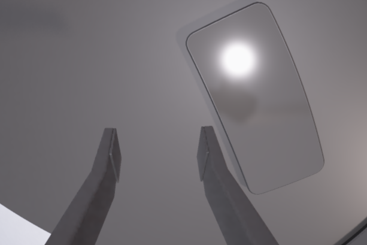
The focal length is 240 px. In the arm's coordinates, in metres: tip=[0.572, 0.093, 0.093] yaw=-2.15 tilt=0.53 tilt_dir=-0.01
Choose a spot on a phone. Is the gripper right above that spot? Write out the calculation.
Phone: pixel (258, 97)
Where the gripper would land: (195, 97)
Offset right in the picture ≈ 0.054 m
Offset up in the picture ≈ 0.005 m
Picture right, in the arm's axes = (cos(yaw), sin(yaw)) = (cos(-2.15), sin(-2.15)) = (-0.547, -0.837)
Picture up, in the arm's axes = (-sin(yaw), cos(yaw)) = (0.837, -0.547)
Move = offset right · picture right + offset up · picture up = 0.054 · (-0.547, -0.837) + 0.005 · (0.837, -0.547) = (-0.025, -0.048) m
New position = tip + move = (0.572, 0.093) + (-0.025, -0.048) = (0.547, 0.045) m
Length of the move = √((-0.025)² + (-0.048)²) = 0.054 m
Lined up (within 0.02 m)? 0.054 ≥ 0.02, so no
